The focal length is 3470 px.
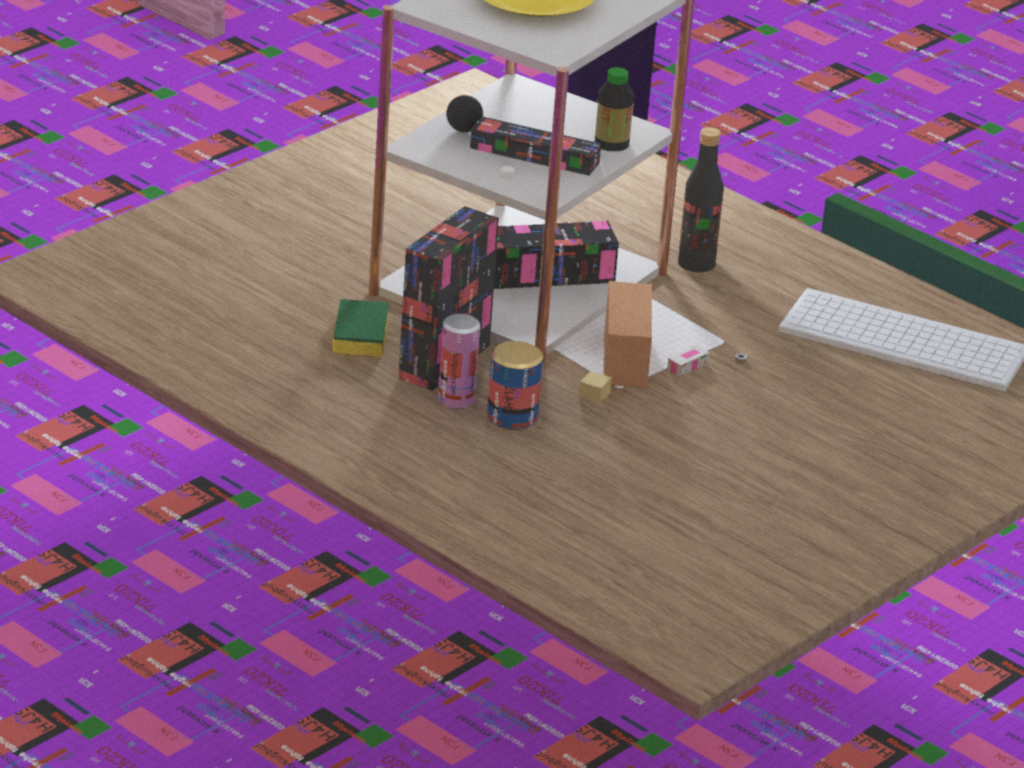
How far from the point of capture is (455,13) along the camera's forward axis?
503.5cm

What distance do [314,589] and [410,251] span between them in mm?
1182

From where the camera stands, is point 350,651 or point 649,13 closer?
point 649,13

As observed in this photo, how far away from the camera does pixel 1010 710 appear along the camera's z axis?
5.822m

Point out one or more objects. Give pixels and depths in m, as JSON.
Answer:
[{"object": "ball", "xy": [464, 112], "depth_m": 5.184}, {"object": "box", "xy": [688, 360], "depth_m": 5.135}]

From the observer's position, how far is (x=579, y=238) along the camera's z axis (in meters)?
5.296

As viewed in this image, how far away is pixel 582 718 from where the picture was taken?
5.726 metres

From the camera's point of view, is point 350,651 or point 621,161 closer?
point 621,161

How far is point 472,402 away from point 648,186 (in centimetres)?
76.6

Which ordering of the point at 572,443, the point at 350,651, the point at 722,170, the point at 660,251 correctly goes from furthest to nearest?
1. the point at 722,170
2. the point at 350,651
3. the point at 660,251
4. the point at 572,443

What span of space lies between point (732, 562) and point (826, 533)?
159 millimetres

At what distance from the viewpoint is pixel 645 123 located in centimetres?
528.7

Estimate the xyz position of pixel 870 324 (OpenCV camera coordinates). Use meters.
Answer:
(0.545, -0.090, 5.272)

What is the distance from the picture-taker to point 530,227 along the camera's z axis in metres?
5.316

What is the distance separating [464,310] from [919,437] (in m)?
0.687

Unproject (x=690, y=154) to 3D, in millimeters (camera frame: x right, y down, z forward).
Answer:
(385, -495, 7484)

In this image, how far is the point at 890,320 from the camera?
5284 millimetres

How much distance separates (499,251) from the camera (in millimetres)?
5256
